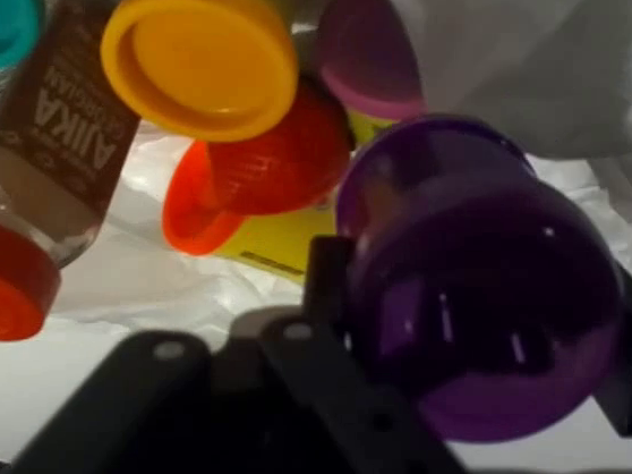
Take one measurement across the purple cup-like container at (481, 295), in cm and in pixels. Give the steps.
Actual size: about 6.2 cm
Edge pixels: (349, 168), (585, 400)
Apparent size = sqrt((585 - 349)^2 + (400 - 168)^2) = 331 px
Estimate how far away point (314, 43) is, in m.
0.24
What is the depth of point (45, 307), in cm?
22.1
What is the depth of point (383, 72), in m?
0.23
